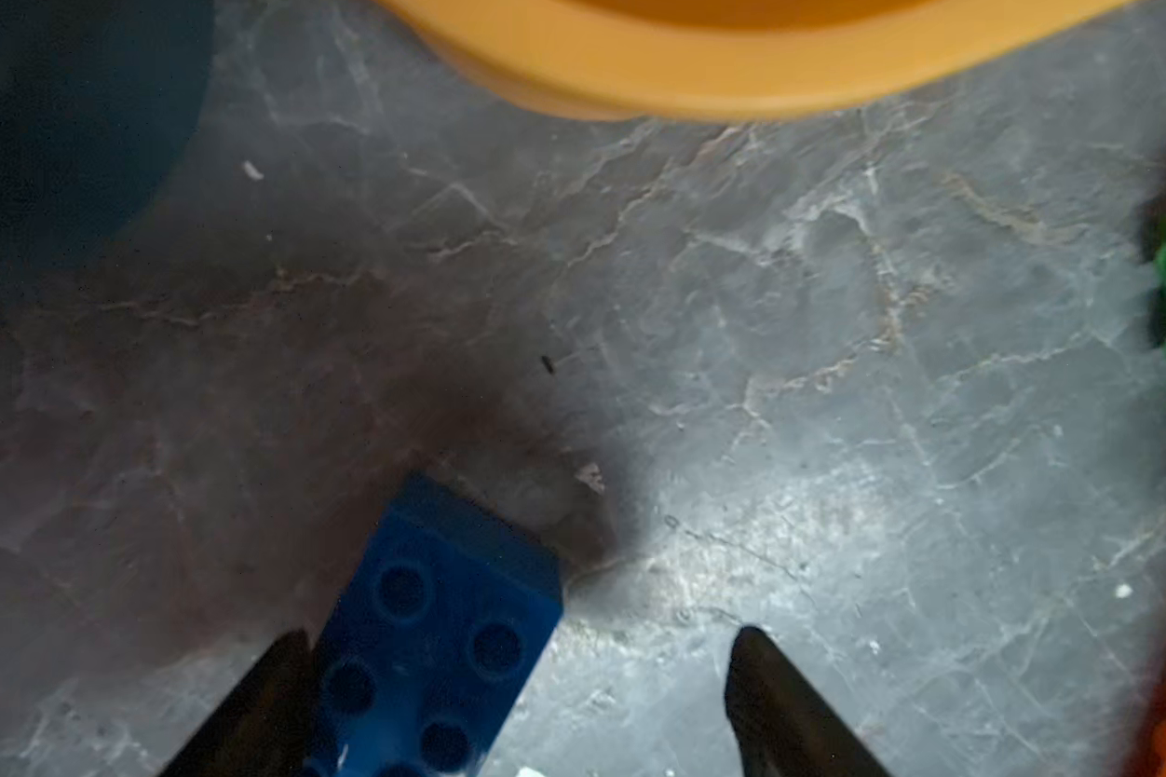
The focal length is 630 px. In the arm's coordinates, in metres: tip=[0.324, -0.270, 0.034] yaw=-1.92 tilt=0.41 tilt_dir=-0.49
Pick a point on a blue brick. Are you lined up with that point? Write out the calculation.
Blue brick: at (449, 608)
Where the gripper would land: (514, 667)
Gap right in the picture ≈ -0.010 m
Gap up in the picture ≈ 0.008 m
Picture right, in the arm's axes = (cos(yaw), sin(yaw)) = (cos(-1.92), sin(-1.92)) = (-0.342, -0.940)
Picture up, in the arm's axes = (-sin(yaw), cos(yaw)) = (0.940, -0.342)
Move = gap right × picture right + gap up × picture up = -0.010 × (-0.342, -0.940) + 0.008 × (0.940, -0.342) = (0.011, 0.007) m
Target = tip + move = (0.324, -0.270) + (0.011, 0.007) = (0.335, -0.263) m
Distance to move = √(0.011² + 0.007²) = 0.013 m
Lined up (within 0.02 m)? 0.013 < 0.02, so yes
